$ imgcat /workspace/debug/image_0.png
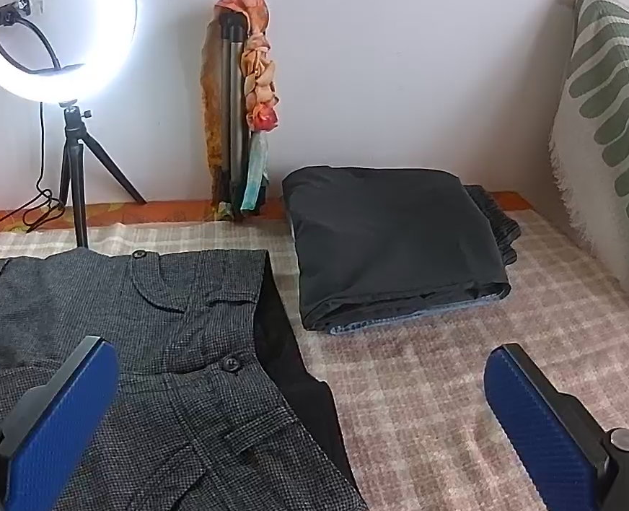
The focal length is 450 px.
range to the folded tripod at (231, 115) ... 55.9 centimeters
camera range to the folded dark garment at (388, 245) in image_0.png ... 50.1 centimeters
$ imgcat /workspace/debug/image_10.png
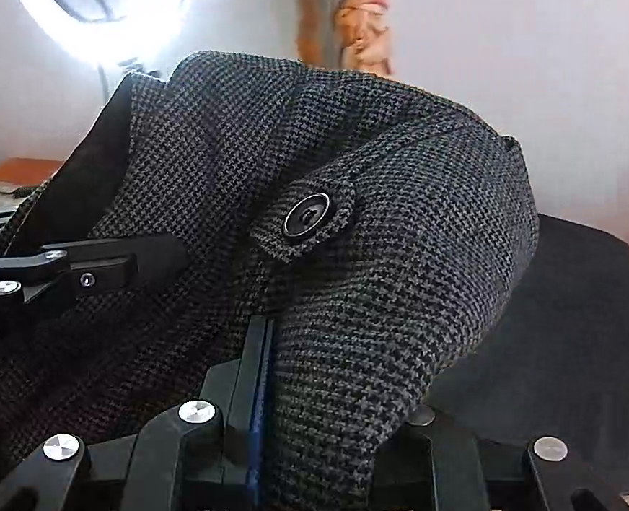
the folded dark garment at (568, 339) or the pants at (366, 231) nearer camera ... The pants
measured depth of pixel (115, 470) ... 6.9 centimeters
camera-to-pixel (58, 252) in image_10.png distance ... 13.2 centimeters
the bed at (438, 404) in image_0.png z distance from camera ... 39.4 centimeters
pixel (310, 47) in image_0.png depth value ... 59.6 centimeters
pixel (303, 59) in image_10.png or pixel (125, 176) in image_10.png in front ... Pixel (125, 176) in image_10.png
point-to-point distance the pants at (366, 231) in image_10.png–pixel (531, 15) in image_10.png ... 37.5 centimeters
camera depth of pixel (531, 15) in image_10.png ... 34.6 centimeters
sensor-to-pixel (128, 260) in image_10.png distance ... 14.2 centimeters
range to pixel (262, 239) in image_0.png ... 60.8 centimeters
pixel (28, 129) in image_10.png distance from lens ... 65.2 centimeters
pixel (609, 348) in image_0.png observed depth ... 44.9 centimeters
